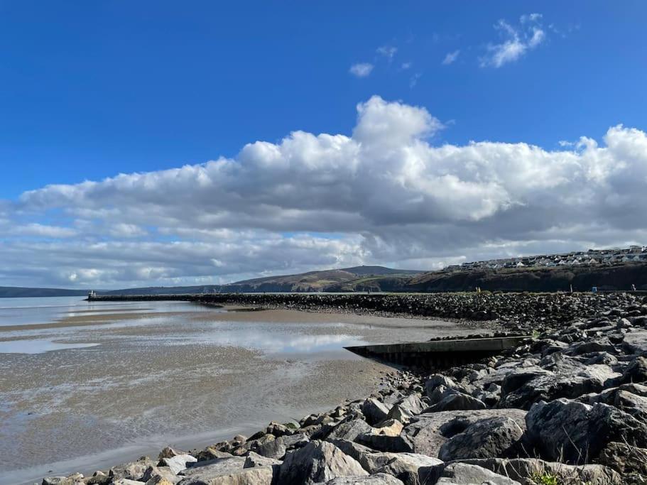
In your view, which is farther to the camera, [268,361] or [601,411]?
[268,361]

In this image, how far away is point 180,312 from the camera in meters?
55.6

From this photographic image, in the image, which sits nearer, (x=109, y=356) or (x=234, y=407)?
(x=234, y=407)

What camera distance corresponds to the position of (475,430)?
4.52 m

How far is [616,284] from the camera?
249ft

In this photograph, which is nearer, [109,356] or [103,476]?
[103,476]

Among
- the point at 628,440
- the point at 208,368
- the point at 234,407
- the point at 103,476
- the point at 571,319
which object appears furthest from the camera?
the point at 571,319

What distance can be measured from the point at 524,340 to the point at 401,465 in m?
14.7

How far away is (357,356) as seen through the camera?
1850 cm

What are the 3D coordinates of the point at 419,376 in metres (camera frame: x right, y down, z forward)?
(2.95, 4.12, 15.01)

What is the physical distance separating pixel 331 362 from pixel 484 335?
273 inches

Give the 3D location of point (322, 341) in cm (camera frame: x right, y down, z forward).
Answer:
(-7, 473, 2322)

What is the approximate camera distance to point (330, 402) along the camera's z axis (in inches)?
455

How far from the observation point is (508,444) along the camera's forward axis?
4293 millimetres

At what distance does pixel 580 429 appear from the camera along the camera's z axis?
393cm

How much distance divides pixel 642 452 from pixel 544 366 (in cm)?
532

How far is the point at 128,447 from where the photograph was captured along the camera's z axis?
28.3 ft

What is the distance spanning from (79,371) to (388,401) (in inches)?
428

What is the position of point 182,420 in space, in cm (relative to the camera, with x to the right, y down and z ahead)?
(-293, 371, 1017)

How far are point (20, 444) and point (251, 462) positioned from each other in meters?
6.71

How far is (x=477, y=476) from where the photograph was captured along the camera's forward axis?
3.47 metres

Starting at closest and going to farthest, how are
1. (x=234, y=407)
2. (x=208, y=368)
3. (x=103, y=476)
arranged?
(x=103, y=476) → (x=234, y=407) → (x=208, y=368)

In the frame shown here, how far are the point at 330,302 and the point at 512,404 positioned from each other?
58.3 meters
